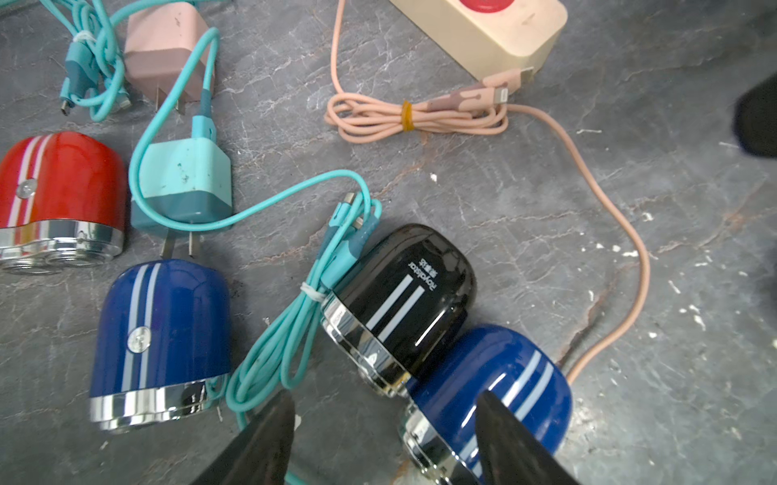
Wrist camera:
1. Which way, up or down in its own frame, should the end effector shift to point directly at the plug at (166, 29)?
Shift up.
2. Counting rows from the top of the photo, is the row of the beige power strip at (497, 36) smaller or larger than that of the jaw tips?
The row number is smaller for the beige power strip at (497, 36).
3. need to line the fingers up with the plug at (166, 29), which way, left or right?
Pretty sure it's left.
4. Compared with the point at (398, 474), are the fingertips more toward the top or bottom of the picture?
The fingertips are nearer the top of the picture than the point at (398, 474).
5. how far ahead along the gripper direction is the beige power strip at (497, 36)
Close to 12.4 cm.
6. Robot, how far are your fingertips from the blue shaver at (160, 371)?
9.7 cm, roughly.
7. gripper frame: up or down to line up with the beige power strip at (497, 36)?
Move the gripper up.
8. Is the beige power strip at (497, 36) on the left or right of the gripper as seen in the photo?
Easy: right.
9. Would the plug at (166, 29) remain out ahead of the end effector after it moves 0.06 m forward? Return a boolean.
true
